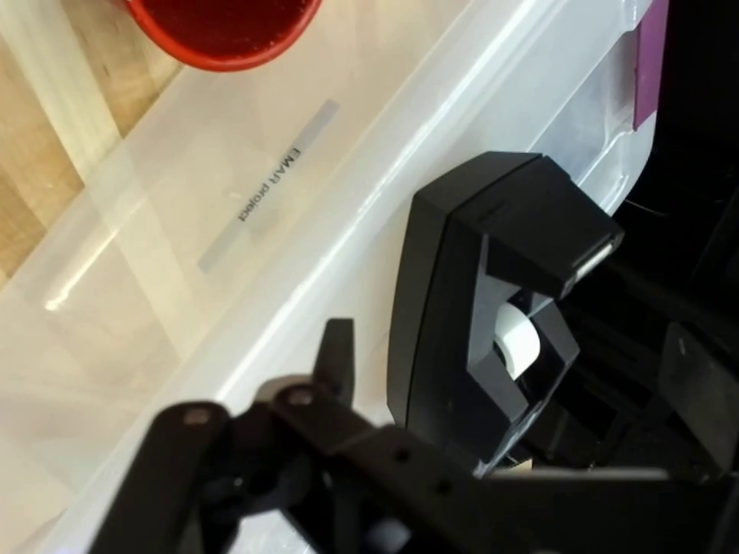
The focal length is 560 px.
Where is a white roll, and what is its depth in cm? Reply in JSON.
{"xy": [516, 335], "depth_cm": 24.2}
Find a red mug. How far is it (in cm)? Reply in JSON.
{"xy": [225, 35], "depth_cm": 23.7}
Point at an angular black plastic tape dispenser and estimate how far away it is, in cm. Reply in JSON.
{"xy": [509, 233], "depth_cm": 19.3}
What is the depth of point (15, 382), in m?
0.31
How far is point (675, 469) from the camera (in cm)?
97.2
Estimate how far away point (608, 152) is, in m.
0.37
